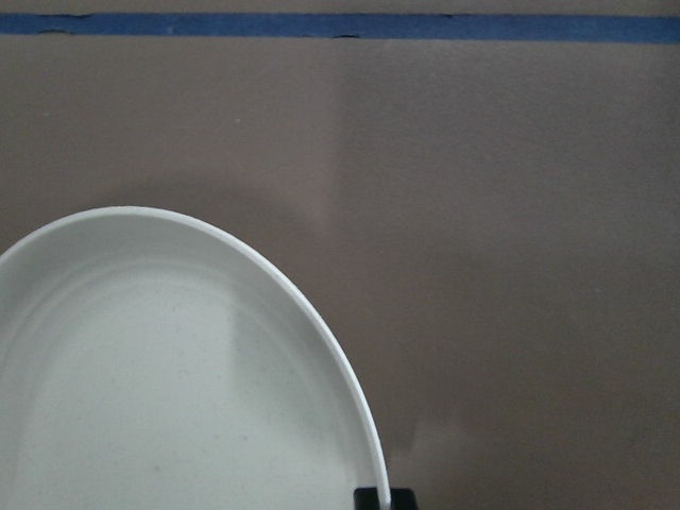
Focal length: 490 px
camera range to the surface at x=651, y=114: 7.1 in.
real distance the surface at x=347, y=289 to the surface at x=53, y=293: 4.8 in.
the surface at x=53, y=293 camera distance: 8.0 in.
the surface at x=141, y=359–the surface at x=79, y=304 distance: 1.4 in.
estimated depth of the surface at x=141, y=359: 7.9 in.
